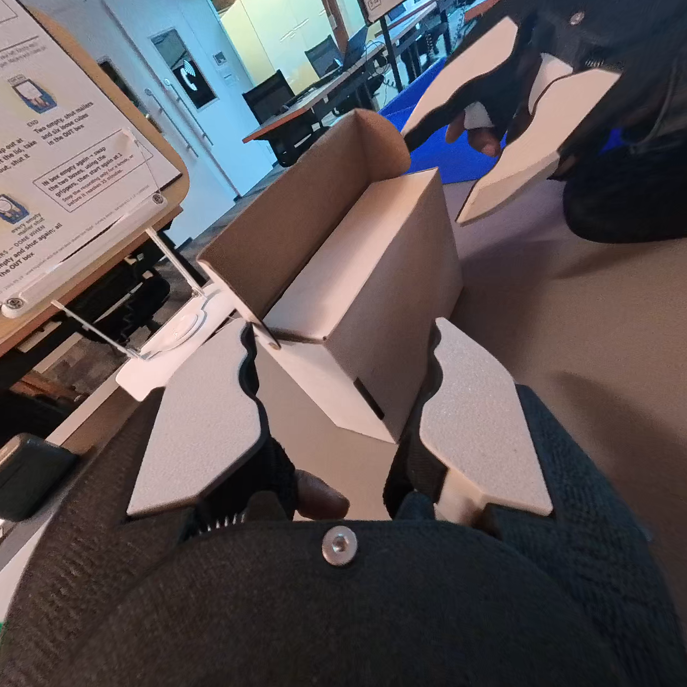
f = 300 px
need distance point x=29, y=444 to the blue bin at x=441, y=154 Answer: 587 mm
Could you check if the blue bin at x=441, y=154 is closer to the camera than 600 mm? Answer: yes
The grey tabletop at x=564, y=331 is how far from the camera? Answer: 196 mm
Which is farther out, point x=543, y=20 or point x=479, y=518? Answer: point x=543, y=20
